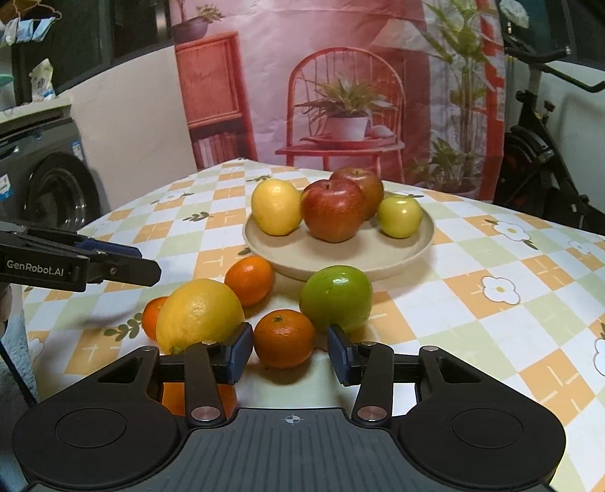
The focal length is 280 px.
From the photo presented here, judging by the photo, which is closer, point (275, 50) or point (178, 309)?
point (178, 309)

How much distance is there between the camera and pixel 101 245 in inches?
7.45

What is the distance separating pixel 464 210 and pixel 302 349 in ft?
1.083

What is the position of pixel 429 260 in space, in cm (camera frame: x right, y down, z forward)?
(13.4, -0.4, 24.8)

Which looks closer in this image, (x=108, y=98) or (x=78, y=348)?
(x=78, y=348)

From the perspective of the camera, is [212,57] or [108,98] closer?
[212,57]

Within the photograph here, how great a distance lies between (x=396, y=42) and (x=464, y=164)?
547mm

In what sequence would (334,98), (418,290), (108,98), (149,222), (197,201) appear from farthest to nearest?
(108,98) > (334,98) > (197,201) > (149,222) > (418,290)

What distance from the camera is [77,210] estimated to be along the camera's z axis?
101.0 centimetres

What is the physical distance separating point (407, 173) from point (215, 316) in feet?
3.353

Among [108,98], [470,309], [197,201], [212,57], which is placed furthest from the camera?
[108,98]

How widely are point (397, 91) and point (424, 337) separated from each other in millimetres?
924

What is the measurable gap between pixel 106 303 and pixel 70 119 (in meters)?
1.300

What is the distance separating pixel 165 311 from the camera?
0.131m

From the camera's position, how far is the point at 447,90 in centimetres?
76.8

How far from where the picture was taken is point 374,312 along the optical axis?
0.661 ft

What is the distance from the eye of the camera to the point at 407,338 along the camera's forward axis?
0.176 metres

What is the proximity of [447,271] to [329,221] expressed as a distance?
11.9cm

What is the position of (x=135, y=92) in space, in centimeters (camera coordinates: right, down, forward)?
(-68.2, -76.2, 94.2)

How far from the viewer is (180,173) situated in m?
1.179

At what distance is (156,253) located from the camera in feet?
1.037

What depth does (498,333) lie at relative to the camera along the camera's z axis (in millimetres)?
160

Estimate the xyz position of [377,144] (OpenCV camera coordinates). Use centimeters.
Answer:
(30.5, -42.1, 88.8)
